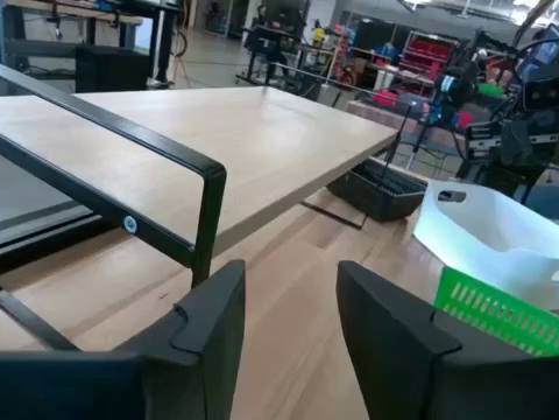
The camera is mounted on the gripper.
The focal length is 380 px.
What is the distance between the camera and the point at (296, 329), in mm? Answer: 335 millimetres
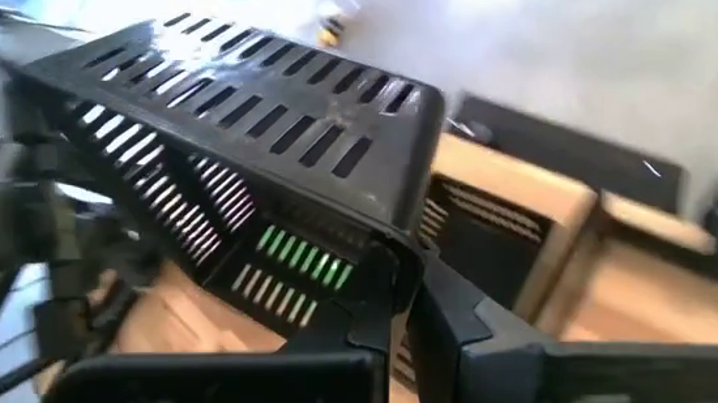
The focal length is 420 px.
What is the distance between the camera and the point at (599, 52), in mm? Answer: 1228 millimetres
